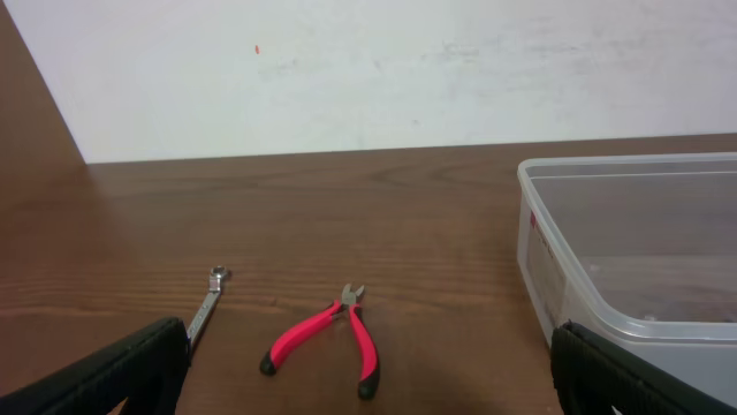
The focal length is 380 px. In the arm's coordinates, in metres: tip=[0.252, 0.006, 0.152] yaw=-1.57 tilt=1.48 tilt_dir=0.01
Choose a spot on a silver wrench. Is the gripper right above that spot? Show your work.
Silver wrench: at (206, 306)
Going straight down, the gripper lands: below the picture
Offset right in the picture ≈ -0.158 m
Offset up in the picture ≈ 0.172 m
Picture right, in the arm's axes = (cos(yaw), sin(yaw)) = (cos(-1.57), sin(-1.57)) = (0.001, -1.000)
Picture up, in the arm's axes = (-sin(yaw), cos(yaw)) = (1.000, 0.001)
Move = offset right * picture right + offset up * picture up = -0.158 * (0.001, -1.000) + 0.172 * (1.000, 0.001) = (0.172, 0.158) m
Goal = tip + move = (0.252, 0.006) + (0.172, 0.158) = (0.424, 0.164) m
Length of the move = sqrt(0.172^2 + 0.158^2) = 0.234 m
Lined up (within 0.02 m)? 0.234 >= 0.02, so no
